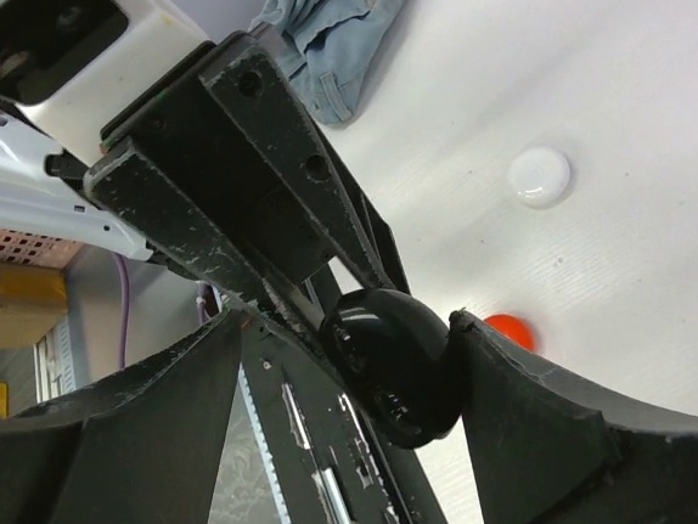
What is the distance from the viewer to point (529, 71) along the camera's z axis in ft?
1.401

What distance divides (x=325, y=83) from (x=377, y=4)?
10.1cm

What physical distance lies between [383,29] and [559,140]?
23.4 cm

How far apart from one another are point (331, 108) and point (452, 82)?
13.3 cm

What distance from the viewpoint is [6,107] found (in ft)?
0.728

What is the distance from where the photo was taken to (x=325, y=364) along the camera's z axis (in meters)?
0.154

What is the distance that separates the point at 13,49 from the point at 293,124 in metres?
0.074

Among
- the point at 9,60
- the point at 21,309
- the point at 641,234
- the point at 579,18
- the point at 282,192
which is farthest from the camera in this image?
the point at 21,309

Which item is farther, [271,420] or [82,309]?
[82,309]

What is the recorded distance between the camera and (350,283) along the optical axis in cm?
49.2

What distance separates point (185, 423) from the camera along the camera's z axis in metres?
0.098

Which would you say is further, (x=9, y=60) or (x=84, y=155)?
(x=84, y=155)

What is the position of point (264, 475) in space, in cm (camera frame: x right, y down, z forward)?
(-8.9, 22.6, 49.6)

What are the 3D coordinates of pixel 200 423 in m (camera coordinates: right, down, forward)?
(-0.034, 0.037, 0.107)

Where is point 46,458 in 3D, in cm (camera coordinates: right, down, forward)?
(-3.4, 2.2, 5.3)

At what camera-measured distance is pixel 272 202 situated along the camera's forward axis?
0.181 metres

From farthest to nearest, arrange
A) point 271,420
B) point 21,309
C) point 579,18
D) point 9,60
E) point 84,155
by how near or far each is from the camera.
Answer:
point 21,309 > point 271,420 > point 579,18 > point 84,155 > point 9,60

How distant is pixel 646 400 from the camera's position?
32.4 cm

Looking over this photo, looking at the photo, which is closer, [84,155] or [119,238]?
[84,155]

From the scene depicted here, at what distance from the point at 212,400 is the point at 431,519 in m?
0.346

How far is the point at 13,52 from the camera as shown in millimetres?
120

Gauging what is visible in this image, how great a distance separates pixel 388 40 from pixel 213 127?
437mm

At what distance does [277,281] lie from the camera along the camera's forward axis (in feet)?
0.544
